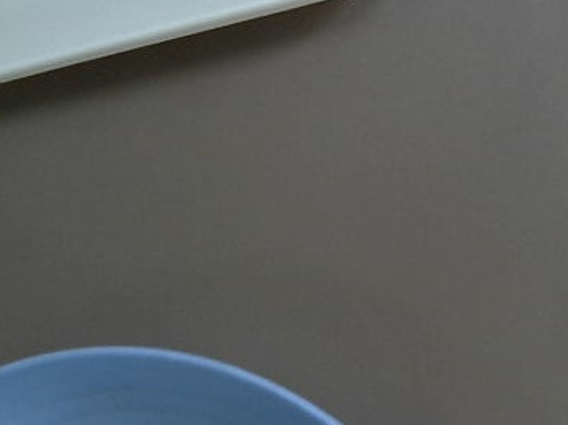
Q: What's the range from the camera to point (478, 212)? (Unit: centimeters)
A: Depth: 24.0 centimetres.
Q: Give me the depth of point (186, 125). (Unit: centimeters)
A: The depth is 26.2 centimetres.
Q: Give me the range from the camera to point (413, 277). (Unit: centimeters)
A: 24.1 centimetres from the camera.
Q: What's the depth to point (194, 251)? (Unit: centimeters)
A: Roughly 25.6 centimetres from the viewpoint.
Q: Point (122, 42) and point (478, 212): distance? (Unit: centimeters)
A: 13.4 centimetres
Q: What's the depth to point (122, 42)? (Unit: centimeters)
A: Roughly 26.1 centimetres.
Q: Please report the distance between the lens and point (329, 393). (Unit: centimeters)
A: The camera is 24.1 centimetres from point (329, 393).
